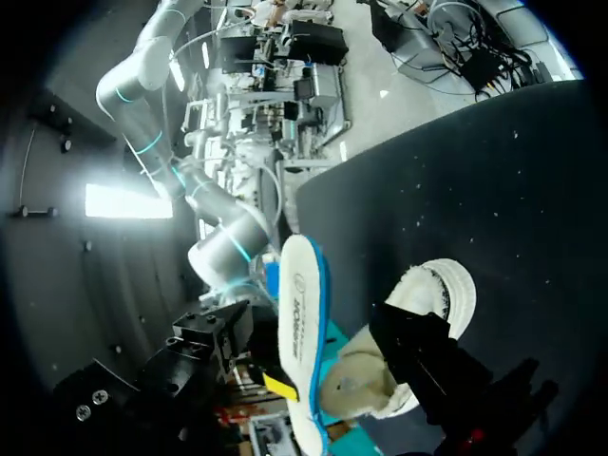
distance from pixel 422,178 to pixel 341,136? (in feet) A rough figure will do. Tell me briefly.
Around 6 feet, point to point.

Depth of pixel 319,114 minus depth of pixel 422,178? (in feet) A rough figure will do. Tell me briefly.
Something like 6 feet.

Find the distance between pixel 144,233 and the camera. (in feet) A rough figure will do. Tell me briefly.
9 feet or so.

What's the depth of pixel 161,342 in this frame? (in feet) A rough figure will do. Tell me briefly.
It's roughly 9 feet from the lens.

Depth comparison between pixel 341,136 and pixel 250,289: which is farther? Tell me briefly.
Pixel 341,136, I'd say.

does pixel 249,221 sit further than 0.5 feet away from the lens
Yes or no?
Yes

Could you tell me how far apart pixel 144,233 and pixel 161,342 really are? (in feet) A rough figure will do. Tell me briefly.
I'd say 7 feet.

